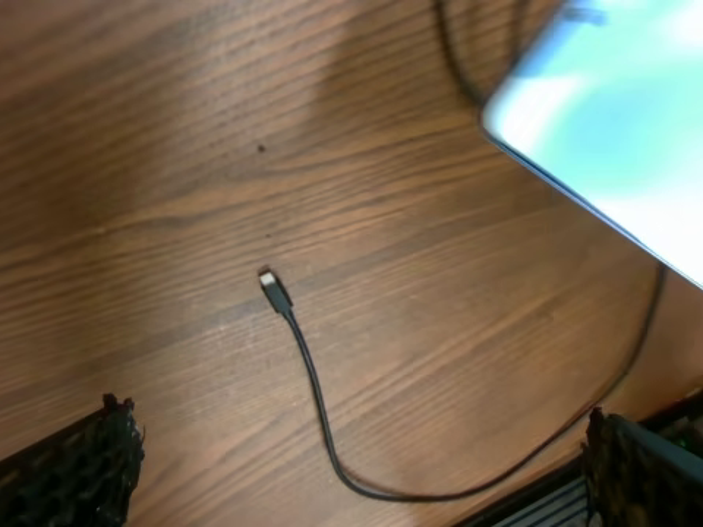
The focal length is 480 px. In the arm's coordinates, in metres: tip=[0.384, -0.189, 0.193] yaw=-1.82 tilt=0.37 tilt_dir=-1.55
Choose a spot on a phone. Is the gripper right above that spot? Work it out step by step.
Phone: at (661, 107)
Spot straight below the gripper: (242, 206)
Offset right in the image ≈ 0.093 m
Offset up in the image ≈ 0.060 m
Image right, in the arm's axes = (cos(yaw), sin(yaw)) = (cos(-1.82), sin(-1.82)) = (-0.247, -0.969)
Image up, in the arm's axes = (-sin(yaw), cos(yaw)) = (0.969, -0.247)
Move = offset right · image right + offset up · image up = 0.093 · (-0.247, -0.969) + 0.060 · (0.969, -0.247) = (0.035, -0.105) m
New position = tip + move = (0.384, -0.189) + (0.035, -0.105) = (0.419, -0.294) m
Length of the move = √(0.035² + (-0.105)²) = 0.111 m
Lined up (within 0.02 m)? 0.111 ≥ 0.02, so no
